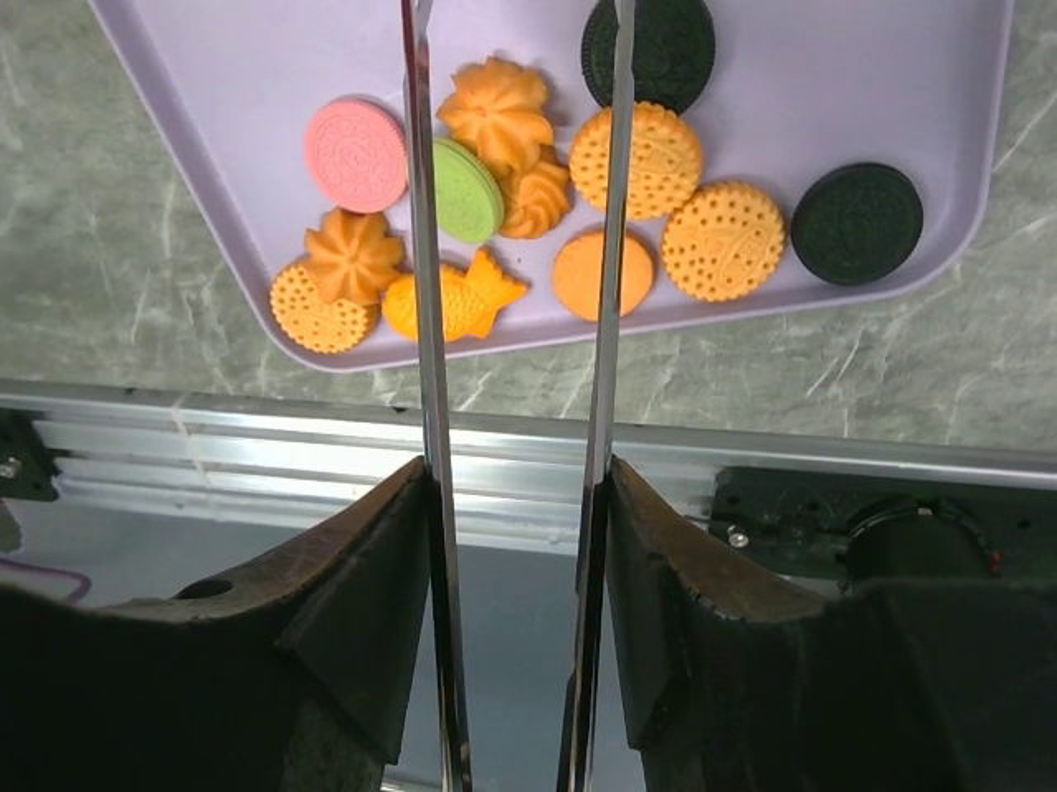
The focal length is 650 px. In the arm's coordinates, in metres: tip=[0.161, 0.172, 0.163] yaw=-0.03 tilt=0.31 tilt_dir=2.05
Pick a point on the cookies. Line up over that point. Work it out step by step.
Cookies: pixel (722, 240)
Going straight down, the gripper lands at: (586, 240)
Offset right in the image ≈ 0.053 m
Offset up in the image ≈ 0.005 m
Image right, in the arm's axes = (cos(yaw), sin(yaw)) = (cos(-0.03), sin(-0.03)) = (1.000, -0.030)
Image up, in the arm's axes = (-sin(yaw), cos(yaw)) = (0.030, 1.000)
Move = offset right · image right + offset up · image up = 0.053 · (1.000, -0.030) + 0.005 · (0.030, 1.000) = (0.053, 0.003) m
New position = tip + move = (0.161, 0.172) + (0.053, 0.003) = (0.214, 0.175) m
Length of the move = √(0.053² + 0.003²) = 0.053 m
Lined up to begin with (within 0.02 m)? 0.053 ≥ 0.02, so no
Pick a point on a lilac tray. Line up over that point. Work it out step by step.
Lilac tray: pixel (826, 91)
Going straight down, the gripper lands at: (586, 240)
Offset right in the image ≈ 0.082 m
Offset up in the image ≈ 0.058 m
Image right, in the arm's axes = (cos(yaw), sin(yaw)) = (cos(-0.03), sin(-0.03)) = (1.000, -0.030)
Image up, in the arm's axes = (-sin(yaw), cos(yaw)) = (0.030, 1.000)
Move = offset right · image right + offset up · image up = 0.082 · (1.000, -0.030) + 0.058 · (0.030, 1.000) = (0.084, 0.056) m
New position = tip + move = (0.161, 0.172) + (0.084, 0.056) = (0.245, 0.228) m
Length of the move = √(0.084² + 0.056²) = 0.101 m
Lined up to begin with (within 0.02 m)? 0.101 ≥ 0.02, so no
